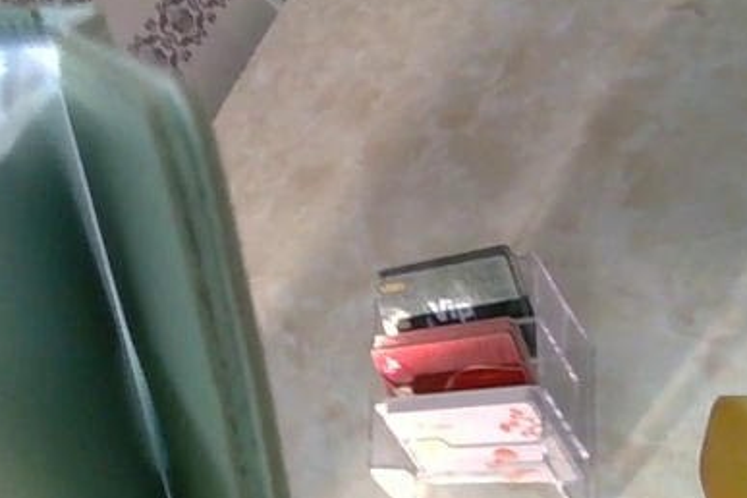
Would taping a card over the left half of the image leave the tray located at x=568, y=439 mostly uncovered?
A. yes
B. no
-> A
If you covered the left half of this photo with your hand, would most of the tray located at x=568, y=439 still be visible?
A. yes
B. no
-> A
